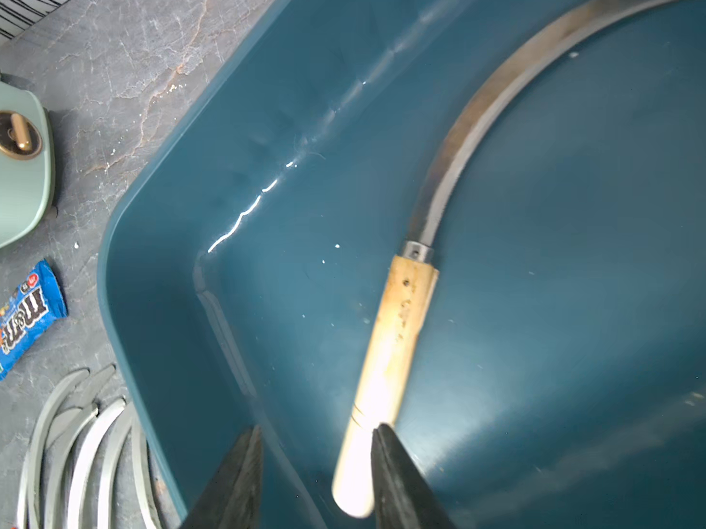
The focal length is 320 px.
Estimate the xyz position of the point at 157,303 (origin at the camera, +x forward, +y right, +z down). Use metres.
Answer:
(0.186, -0.120, 0.022)

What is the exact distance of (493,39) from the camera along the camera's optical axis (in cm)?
17.3

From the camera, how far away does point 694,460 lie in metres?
0.14

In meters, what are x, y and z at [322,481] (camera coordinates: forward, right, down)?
(0.192, -0.019, 0.120)

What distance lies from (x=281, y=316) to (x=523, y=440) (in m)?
0.14

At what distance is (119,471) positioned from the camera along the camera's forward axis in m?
0.26

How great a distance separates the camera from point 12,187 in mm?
242

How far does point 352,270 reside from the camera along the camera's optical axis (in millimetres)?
193

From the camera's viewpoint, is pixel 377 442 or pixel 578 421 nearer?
pixel 377 442

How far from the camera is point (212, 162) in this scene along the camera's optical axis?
0.17m

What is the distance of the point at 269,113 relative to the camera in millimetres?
172

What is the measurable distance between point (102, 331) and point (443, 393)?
285 millimetres

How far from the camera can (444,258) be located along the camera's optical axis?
0.18m

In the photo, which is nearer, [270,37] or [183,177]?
[270,37]

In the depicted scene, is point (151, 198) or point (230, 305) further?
point (230, 305)

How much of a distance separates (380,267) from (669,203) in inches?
5.01

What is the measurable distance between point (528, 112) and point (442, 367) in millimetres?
128

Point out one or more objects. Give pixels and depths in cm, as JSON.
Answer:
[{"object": "pale wooden handle", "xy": [393, 351], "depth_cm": 16.3}, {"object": "shallow dark teal-blue plastic tray", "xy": [612, 270], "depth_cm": 16.0}]
